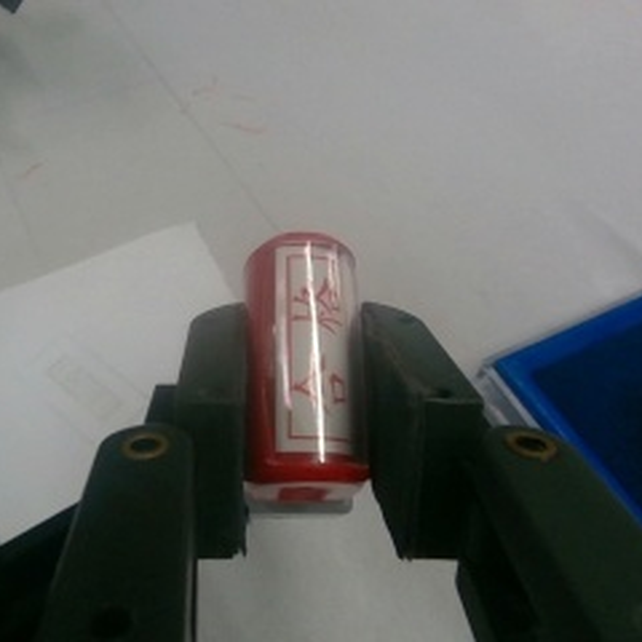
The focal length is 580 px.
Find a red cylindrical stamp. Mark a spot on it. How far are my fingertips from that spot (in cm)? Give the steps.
Where the fingertips would meet: pixel (296, 354), depth: about 11.2 cm
Red cylindrical stamp: pixel (308, 472), depth: about 8.5 cm
Ahead = object depth - fingertip depth = 8.5 - 11.2 = -2.7 cm
Right of the fingertips: about 0.0 cm
Down from the fingertips: about 1.6 cm
Total distance = sqrt(ahead^2 + right^2 + down^2) = sqrt((-2.7)^2 + 0.0^2 + 1.6^2) = 3.1 cm
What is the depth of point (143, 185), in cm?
25.7
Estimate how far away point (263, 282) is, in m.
0.102
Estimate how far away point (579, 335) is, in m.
0.193
